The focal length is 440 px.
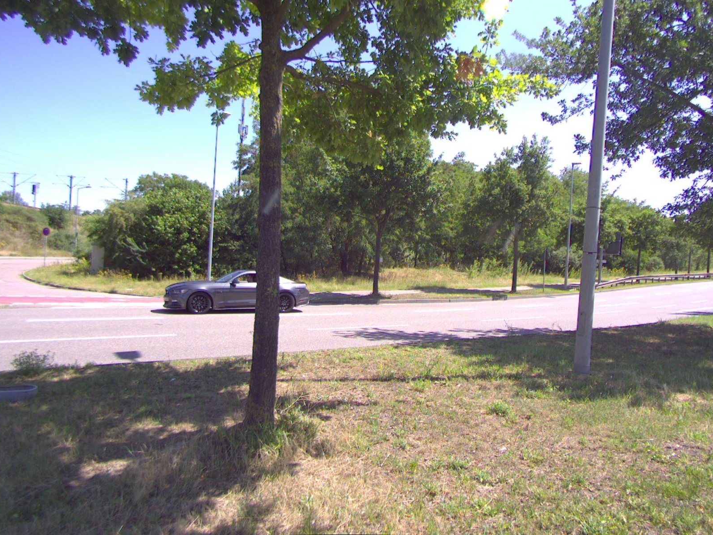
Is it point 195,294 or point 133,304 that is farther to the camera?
point 133,304

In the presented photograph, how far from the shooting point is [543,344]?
8060mm

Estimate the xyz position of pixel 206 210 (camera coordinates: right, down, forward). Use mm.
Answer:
(-9190, -3347, 26729)

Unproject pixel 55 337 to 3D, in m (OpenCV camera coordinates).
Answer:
(-5.58, 1.24, 8.01)

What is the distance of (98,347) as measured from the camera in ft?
23.8

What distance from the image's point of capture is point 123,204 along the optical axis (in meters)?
26.9

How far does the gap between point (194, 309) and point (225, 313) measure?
1.36m

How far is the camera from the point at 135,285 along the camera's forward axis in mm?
21665

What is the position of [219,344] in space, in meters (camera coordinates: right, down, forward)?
(-2.47, 1.34, 7.85)

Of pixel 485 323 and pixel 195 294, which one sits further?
pixel 195 294

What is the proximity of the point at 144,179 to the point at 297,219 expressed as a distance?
24.5 m

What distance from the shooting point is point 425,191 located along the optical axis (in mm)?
20431

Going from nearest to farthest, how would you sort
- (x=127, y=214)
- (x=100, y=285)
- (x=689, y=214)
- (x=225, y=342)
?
(x=225, y=342)
(x=689, y=214)
(x=100, y=285)
(x=127, y=214)

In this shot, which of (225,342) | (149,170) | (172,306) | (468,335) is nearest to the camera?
(225,342)

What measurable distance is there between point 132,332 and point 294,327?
3441mm

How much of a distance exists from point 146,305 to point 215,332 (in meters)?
6.21

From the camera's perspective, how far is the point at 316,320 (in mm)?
11599

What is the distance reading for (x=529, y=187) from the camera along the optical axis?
88.0 feet

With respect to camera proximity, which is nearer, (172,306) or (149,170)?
(172,306)

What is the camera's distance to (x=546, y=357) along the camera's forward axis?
6934mm

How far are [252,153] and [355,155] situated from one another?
1.45 m

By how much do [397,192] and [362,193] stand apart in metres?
4.21

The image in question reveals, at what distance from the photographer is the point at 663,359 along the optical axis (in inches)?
276
